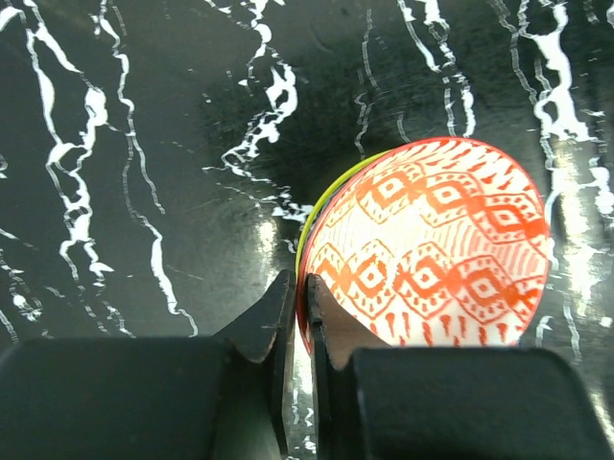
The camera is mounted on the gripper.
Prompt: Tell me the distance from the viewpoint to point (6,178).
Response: Looks like 21.8cm.

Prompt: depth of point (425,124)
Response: 21.2cm or so.

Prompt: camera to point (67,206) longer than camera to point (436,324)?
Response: Yes

